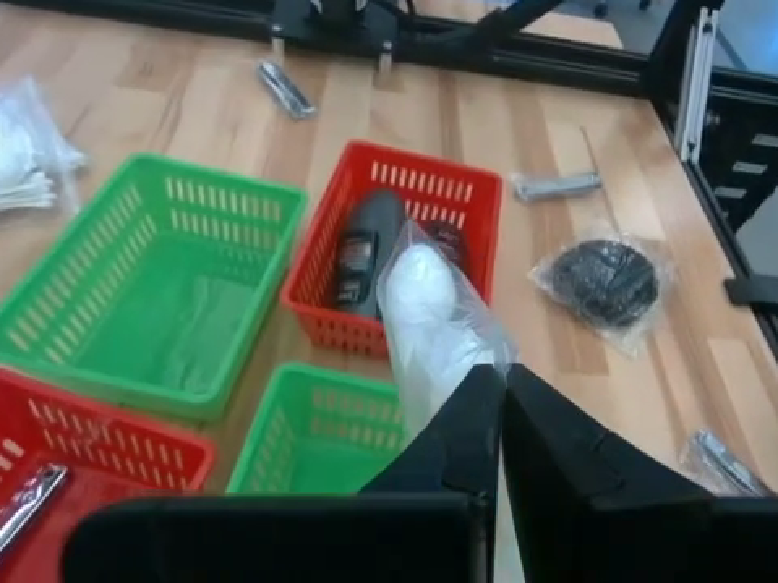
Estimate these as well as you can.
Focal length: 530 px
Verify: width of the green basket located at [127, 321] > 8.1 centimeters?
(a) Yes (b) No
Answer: (a)
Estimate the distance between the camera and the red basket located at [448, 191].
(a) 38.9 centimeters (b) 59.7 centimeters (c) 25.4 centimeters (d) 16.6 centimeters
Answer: (a)
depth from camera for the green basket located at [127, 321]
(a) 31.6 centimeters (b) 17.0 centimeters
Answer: (a)
